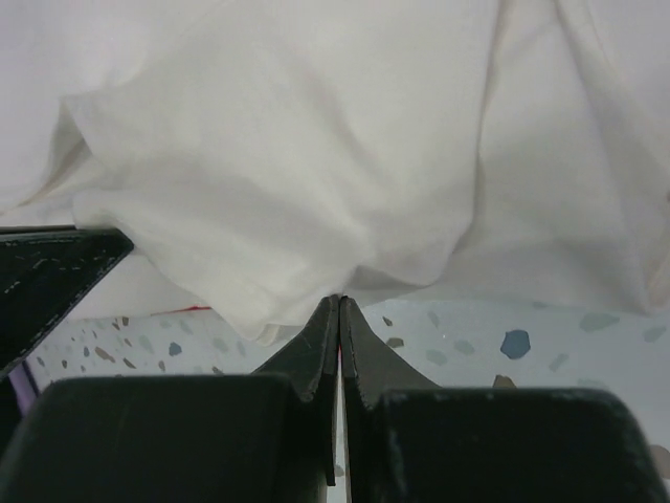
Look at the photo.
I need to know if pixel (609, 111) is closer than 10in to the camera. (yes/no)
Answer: yes
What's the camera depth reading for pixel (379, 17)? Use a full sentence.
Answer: Pixel (379, 17) lies at roughly 6.7in from the camera.
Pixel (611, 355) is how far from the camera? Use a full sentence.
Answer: In this image, the depth of pixel (611, 355) is roughly 6.6in.
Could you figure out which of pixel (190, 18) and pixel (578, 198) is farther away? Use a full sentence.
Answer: Comparing pixel (578, 198) and pixel (190, 18), the more distant object is pixel (190, 18).
